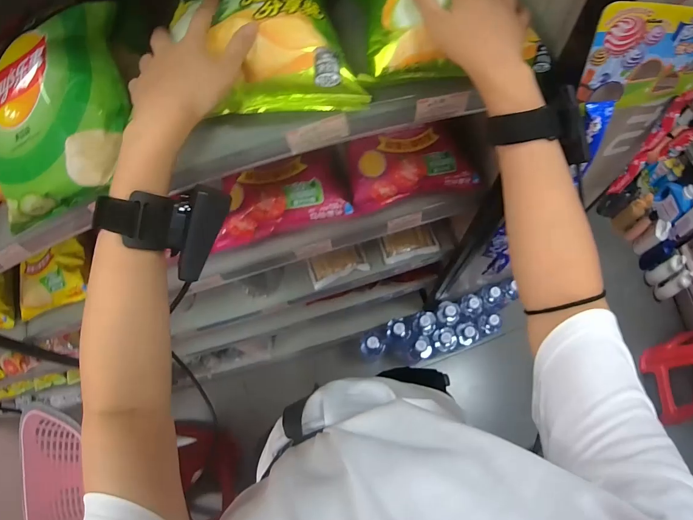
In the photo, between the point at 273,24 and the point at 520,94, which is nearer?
the point at 520,94

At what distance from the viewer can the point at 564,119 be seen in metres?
0.247

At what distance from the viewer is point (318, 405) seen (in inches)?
16.09

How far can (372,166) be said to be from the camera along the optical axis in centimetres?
51.6

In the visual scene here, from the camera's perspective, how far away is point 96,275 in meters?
0.203

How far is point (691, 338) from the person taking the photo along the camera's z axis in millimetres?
1213

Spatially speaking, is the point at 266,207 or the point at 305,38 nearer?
the point at 305,38

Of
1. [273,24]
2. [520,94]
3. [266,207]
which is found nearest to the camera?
[520,94]

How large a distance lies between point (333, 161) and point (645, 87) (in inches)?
17.38

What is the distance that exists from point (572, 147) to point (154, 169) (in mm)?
314

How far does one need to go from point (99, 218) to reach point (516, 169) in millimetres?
302

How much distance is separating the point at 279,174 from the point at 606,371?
17.41 inches

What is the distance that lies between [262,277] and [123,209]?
0.551 m

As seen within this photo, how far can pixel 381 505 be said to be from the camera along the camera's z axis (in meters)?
0.189

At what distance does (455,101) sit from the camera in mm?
333

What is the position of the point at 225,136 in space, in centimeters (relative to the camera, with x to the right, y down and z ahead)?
(-11.6, -11.5, 32.7)

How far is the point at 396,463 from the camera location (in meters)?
0.230

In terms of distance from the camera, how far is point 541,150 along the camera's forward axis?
0.249 meters

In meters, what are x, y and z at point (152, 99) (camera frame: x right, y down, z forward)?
(-0.141, -0.111, 0.223)

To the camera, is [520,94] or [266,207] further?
[266,207]

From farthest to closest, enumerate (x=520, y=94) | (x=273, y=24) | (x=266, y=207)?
(x=266, y=207), (x=273, y=24), (x=520, y=94)

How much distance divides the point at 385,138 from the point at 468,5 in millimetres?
287

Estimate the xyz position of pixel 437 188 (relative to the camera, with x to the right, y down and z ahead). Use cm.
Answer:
(13.6, -10.6, 54.2)
